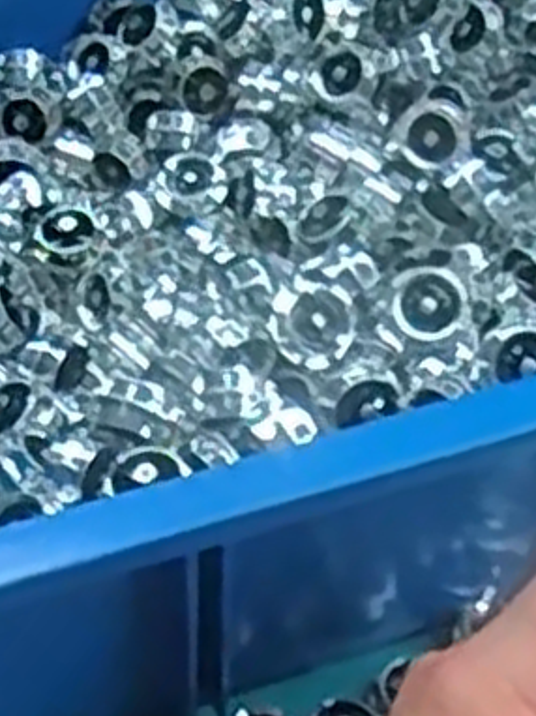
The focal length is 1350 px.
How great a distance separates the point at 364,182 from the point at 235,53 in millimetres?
86

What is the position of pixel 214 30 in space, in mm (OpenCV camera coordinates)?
(-21, -129, 531)

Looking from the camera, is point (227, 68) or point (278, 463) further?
point (227, 68)

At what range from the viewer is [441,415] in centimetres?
35.0

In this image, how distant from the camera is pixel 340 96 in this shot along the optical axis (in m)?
0.50

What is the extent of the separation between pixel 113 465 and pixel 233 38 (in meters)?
0.23

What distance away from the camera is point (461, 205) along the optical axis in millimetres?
475

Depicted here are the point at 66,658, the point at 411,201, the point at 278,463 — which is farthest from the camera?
the point at 411,201

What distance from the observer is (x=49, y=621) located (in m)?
0.38

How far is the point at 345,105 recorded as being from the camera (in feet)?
1.65

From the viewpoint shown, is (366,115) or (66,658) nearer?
(66,658)

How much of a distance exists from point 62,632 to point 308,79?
232 millimetres

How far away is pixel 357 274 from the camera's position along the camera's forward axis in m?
0.43

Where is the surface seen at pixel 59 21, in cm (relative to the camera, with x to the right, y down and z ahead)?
(-8.8, -14.2, 56.3)

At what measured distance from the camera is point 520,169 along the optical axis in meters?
0.49

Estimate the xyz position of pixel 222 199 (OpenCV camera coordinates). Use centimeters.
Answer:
(-1.7, -5.8, 49.3)

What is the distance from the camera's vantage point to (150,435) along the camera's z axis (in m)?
0.36

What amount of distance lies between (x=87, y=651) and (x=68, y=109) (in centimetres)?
21.5

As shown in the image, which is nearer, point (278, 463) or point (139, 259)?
point (278, 463)

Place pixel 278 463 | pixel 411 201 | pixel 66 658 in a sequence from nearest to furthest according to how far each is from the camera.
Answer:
pixel 278 463 < pixel 66 658 < pixel 411 201

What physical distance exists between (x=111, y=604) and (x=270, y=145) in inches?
7.85

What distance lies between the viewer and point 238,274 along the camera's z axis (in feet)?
1.34
